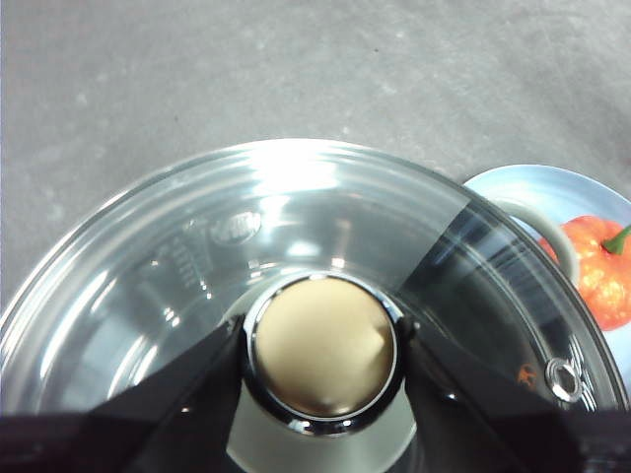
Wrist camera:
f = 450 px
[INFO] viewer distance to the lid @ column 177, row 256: 8.6 in
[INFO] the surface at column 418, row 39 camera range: 19.5 in
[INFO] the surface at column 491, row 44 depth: 19.7 in
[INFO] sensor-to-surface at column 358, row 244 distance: 9.2 in
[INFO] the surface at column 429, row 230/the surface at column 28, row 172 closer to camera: The surface at column 429, row 230
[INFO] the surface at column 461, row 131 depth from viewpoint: 17.0 in
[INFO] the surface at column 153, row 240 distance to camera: 8.2 in
